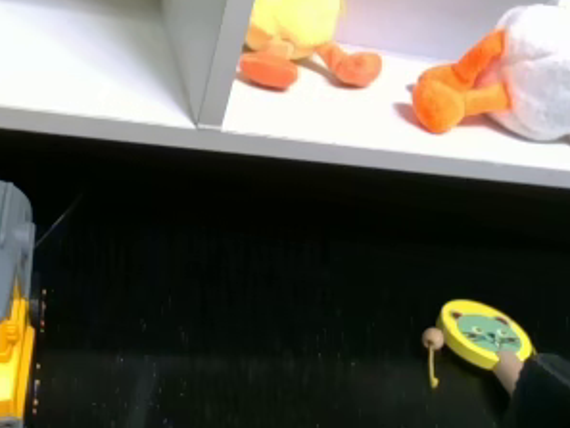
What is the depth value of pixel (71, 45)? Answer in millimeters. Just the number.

334

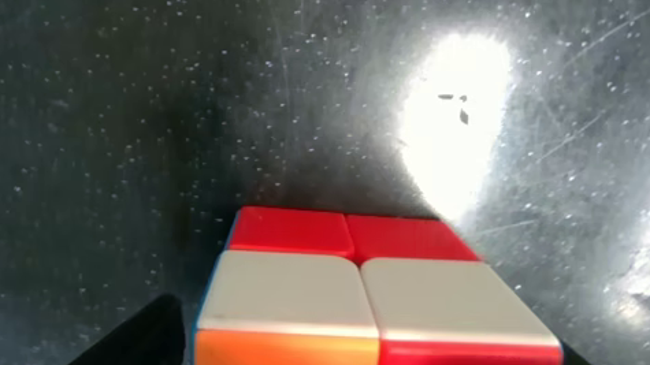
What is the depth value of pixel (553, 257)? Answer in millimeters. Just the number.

114

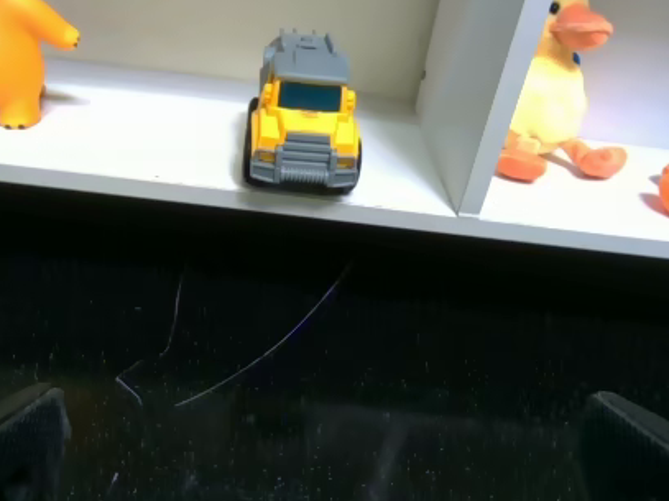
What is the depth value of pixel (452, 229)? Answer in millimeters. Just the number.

302

